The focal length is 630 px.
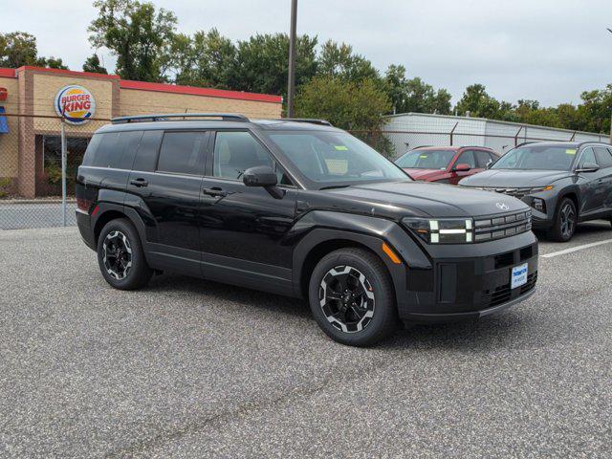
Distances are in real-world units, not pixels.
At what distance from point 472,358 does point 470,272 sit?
629 millimetres

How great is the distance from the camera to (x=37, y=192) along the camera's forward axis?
86.1ft

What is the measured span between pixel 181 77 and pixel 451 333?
70.0m

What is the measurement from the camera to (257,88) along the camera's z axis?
210 feet

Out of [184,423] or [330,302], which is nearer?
[184,423]

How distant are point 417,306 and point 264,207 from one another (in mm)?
1556

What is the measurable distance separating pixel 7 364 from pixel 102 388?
2.90ft

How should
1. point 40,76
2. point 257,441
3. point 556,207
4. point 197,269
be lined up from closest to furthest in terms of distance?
point 257,441 → point 197,269 → point 556,207 → point 40,76

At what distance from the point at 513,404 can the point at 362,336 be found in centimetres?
125

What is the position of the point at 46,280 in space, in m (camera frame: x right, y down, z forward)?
(-2.90, 0.57, 7.03)

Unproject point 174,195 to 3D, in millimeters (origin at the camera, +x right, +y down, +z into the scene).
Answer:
(-1233, -318, 5906)

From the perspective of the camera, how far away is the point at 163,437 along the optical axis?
10.6 feet

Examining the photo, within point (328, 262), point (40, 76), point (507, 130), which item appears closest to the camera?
point (328, 262)

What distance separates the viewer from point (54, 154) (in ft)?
89.2

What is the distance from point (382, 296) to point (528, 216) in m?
1.58

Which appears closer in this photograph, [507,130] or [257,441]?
[257,441]

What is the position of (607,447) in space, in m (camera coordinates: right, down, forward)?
(1.52, 1.09, 3.17)

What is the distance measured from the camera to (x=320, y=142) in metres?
5.79

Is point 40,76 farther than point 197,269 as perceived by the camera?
Yes

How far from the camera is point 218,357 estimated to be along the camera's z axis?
449cm

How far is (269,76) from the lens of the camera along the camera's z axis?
63719mm

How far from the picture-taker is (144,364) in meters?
4.32

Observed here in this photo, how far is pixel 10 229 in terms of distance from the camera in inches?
490
